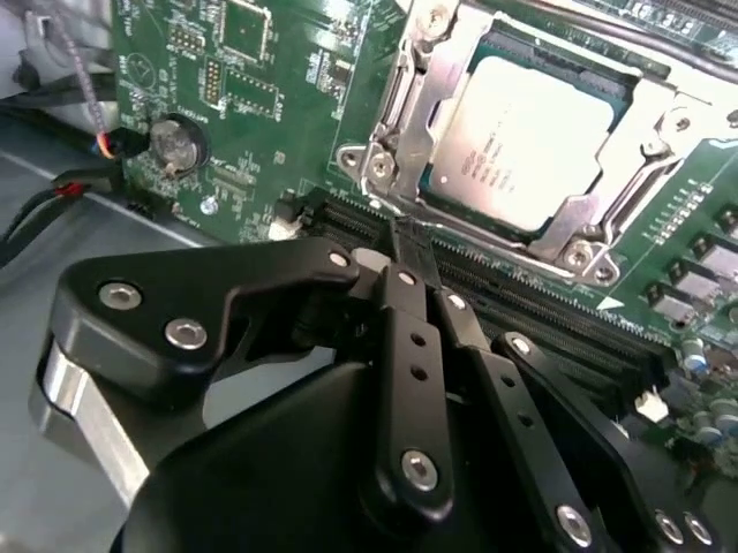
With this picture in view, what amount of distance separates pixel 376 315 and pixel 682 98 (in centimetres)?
9.3

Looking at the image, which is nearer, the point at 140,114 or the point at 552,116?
the point at 552,116

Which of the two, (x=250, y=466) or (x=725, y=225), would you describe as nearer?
(x=250, y=466)

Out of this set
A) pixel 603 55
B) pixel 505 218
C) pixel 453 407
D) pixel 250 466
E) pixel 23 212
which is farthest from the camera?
pixel 23 212

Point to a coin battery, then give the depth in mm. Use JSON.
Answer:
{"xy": [179, 141], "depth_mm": 170}

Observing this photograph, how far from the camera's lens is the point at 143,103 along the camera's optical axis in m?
0.173

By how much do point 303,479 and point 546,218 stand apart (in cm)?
10.9

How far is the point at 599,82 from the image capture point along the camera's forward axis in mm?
117

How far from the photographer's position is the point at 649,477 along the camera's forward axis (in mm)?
89

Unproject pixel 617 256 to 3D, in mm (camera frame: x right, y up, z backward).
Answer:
(80, 5, -146)

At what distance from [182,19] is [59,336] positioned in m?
0.122

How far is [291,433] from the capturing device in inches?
2.76

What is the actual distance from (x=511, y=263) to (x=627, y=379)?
0.202ft

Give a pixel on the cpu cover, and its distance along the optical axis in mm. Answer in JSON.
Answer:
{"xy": [429, 86], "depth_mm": 129}

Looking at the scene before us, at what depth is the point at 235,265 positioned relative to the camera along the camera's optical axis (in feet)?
0.314

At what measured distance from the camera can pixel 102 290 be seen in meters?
0.074

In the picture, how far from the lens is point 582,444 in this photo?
9.6 cm

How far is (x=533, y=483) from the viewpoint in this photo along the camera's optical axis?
71mm

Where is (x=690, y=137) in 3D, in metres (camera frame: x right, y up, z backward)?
(0.083, 0.035, -0.117)
